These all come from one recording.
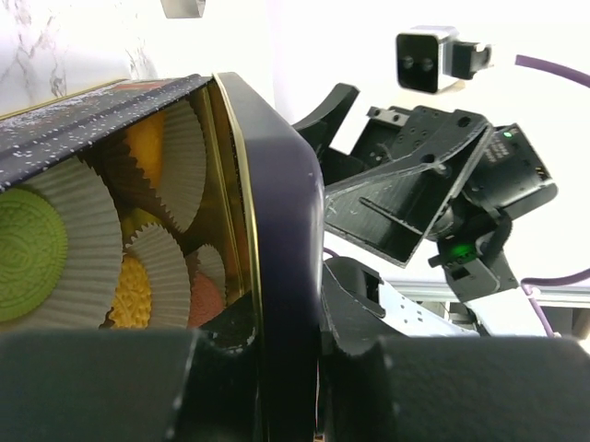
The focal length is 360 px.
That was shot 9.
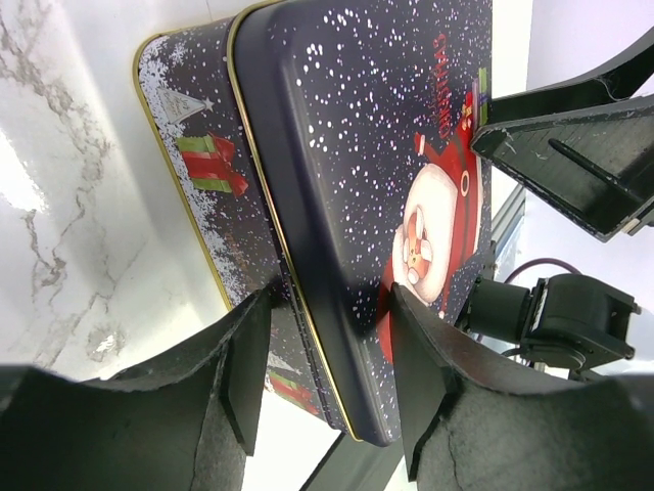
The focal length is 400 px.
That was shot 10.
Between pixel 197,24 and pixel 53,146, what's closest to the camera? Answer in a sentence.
Looking at pixel 197,24 and pixel 53,146, the camera sits closer to pixel 53,146.
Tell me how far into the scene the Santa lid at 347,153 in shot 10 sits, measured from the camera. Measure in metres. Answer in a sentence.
From where the picture was taken, the Santa lid at 347,153 in shot 10 is about 0.115m away.
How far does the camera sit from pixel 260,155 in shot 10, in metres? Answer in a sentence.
The camera sees pixel 260,155 in shot 10 at a depth of 0.109m.
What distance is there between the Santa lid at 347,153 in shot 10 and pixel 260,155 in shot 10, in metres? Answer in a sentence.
Measured in 3D, the distance from the Santa lid at 347,153 in shot 10 to pixel 260,155 in shot 10 is 0.025m.
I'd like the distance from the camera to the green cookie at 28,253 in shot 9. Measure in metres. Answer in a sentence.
The green cookie at 28,253 in shot 9 lies at roughly 0.122m from the camera.
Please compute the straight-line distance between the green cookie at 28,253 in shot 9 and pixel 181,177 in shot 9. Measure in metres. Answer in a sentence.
Taking depth into account, the green cookie at 28,253 in shot 9 and pixel 181,177 in shot 9 are 0.106m apart.
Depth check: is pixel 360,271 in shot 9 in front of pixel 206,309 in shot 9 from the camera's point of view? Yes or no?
no
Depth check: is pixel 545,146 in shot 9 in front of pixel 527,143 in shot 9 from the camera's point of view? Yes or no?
no
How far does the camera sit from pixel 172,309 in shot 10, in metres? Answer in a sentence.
Pixel 172,309 in shot 10 has a depth from the camera of 0.151m.
